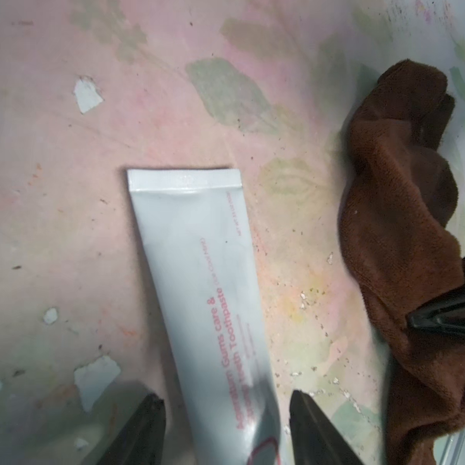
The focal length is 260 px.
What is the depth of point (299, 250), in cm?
13.6
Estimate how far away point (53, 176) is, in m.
0.09
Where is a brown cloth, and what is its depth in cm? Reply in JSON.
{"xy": [401, 252], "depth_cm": 14.6}
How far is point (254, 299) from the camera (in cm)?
11.9
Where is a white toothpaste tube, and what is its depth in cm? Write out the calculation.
Position in the image: (189, 205)
Edges: (165, 324), (260, 307)
Span in the image = sqrt((260 - 165)^2 + (324 - 307)^2) = 97 px
Real span ≈ 4.3 cm
Distance from the camera = focal length * real span / span in the image = 260 * 4.3 / 97 = 11.5 cm
